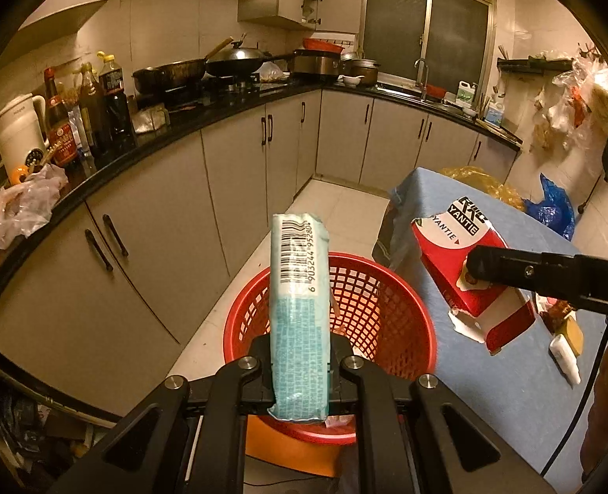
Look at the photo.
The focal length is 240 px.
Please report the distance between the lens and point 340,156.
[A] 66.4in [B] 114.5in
A
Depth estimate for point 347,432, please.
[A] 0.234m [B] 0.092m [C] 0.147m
C
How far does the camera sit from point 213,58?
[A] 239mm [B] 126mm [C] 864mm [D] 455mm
C
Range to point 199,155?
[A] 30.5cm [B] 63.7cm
B
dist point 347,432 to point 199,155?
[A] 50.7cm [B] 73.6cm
B
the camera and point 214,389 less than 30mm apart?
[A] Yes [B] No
B
